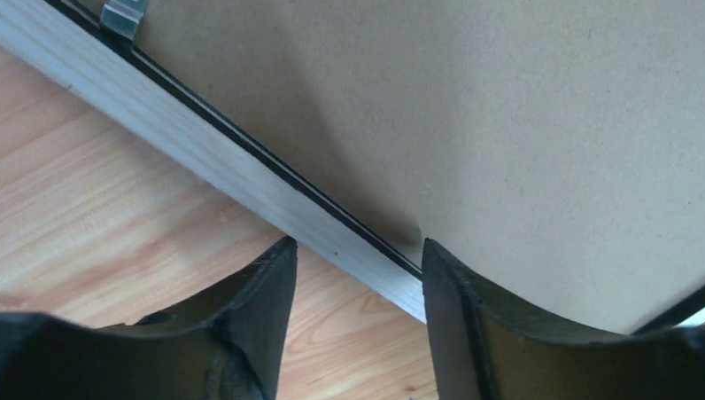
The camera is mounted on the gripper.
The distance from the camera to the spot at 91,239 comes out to 0.14 m.
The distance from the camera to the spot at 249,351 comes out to 0.09 m.
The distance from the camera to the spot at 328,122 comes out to 0.13 m.
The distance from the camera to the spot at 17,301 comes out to 0.14 m.
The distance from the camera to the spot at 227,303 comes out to 0.08 m.
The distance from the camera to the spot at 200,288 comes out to 0.16 m.
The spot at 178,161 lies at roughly 0.12 m from the camera.
